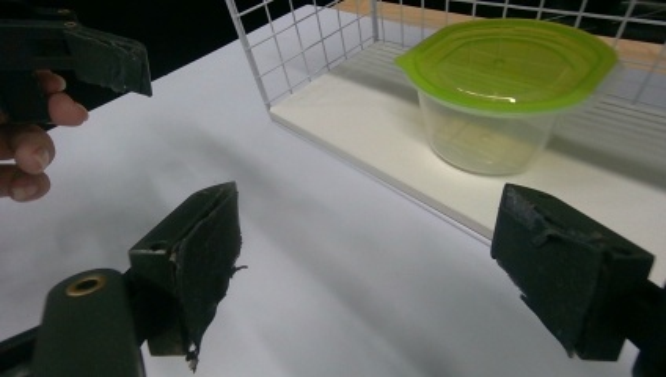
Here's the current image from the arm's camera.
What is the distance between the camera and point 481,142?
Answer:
19.1 cm.
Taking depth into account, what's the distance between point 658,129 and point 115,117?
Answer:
Somewhere around 48.5 cm.
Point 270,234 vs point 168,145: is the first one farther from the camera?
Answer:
no
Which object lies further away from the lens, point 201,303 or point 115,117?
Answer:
Probably point 115,117.
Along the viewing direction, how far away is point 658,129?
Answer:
The depth is 21.8 cm.
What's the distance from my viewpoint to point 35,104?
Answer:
Approximately 16.4 cm.
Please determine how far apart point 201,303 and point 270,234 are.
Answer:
Best guess: 15.9 cm.
